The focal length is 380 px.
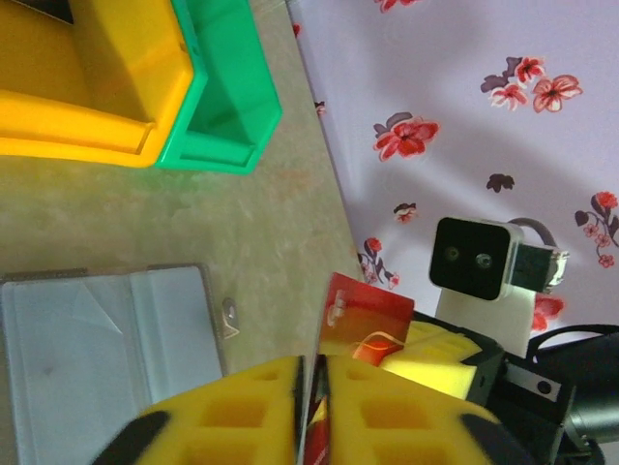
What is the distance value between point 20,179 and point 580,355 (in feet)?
1.105

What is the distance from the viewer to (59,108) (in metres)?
0.178

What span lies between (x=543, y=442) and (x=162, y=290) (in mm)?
225

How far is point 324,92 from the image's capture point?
75.8 cm

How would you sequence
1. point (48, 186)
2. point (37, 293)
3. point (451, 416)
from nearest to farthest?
1. point (451, 416)
2. point (37, 293)
3. point (48, 186)

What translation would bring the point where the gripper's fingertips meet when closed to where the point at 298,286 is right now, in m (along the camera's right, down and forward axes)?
(-0.014, 0.034, 0.351)

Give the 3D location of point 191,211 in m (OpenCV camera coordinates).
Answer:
(-0.097, -0.017, 0.314)

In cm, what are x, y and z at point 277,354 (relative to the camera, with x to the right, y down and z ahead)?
(-3.1, 11.7, 36.6)

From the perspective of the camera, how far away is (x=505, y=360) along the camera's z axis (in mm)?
191

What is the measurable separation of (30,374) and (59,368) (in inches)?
0.50

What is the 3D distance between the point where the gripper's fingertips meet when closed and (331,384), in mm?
22

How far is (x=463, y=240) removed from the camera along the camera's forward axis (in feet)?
0.694

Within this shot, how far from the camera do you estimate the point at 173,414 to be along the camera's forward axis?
64 mm

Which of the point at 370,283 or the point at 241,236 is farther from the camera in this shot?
the point at 370,283

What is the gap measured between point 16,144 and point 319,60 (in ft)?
2.239

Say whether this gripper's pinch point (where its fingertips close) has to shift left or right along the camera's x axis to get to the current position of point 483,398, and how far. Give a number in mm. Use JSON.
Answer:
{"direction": "right", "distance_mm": 73}

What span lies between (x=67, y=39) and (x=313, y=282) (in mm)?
348

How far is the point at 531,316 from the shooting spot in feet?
0.665

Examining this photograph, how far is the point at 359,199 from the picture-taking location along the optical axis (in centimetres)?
73.6

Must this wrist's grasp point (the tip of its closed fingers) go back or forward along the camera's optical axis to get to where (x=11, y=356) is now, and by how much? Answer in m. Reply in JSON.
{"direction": "forward", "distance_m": 0.070}

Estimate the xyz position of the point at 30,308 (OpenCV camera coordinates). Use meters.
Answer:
(-0.131, 0.036, 0.177)

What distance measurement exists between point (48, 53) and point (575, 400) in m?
0.374

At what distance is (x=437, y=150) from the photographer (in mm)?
678

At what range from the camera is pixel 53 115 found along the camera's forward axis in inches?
6.96

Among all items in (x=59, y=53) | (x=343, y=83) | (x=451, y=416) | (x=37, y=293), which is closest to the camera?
(x=451, y=416)

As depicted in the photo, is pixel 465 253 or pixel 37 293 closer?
pixel 37 293
